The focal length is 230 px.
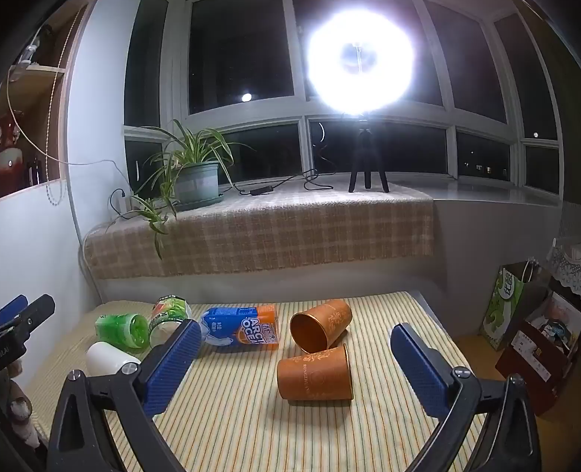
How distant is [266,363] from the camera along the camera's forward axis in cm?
30.4

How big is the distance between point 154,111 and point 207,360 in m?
1.26

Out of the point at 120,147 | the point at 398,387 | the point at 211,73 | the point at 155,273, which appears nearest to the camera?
the point at 398,387

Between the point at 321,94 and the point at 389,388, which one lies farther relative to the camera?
the point at 321,94

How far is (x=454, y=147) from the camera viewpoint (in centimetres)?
103.9

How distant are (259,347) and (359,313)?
19.1cm

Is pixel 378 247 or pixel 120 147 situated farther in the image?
pixel 120 147

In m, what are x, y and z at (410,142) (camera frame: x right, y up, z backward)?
(0.678, 0.546, -1.102)

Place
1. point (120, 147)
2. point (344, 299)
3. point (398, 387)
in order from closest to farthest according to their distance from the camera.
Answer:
point (398, 387) < point (344, 299) < point (120, 147)

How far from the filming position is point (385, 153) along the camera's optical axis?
1134 mm

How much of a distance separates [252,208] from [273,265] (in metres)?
0.13

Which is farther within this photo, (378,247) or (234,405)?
(378,247)

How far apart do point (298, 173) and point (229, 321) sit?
3.240 feet

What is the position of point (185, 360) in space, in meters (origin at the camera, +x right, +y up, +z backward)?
(-0.047, -0.055, -0.083)

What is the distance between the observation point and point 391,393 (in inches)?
8.70

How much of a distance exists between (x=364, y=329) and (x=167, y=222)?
45.2 cm

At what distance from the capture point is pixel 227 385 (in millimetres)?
262

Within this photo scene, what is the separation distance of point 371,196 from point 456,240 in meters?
0.25

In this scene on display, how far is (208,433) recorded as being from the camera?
0.602ft

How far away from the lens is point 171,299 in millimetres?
356

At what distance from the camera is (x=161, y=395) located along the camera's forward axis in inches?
2.31

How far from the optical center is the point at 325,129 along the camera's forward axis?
1.11m

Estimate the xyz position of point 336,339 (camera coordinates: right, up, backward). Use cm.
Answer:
(7.0, -15.4, -31.6)
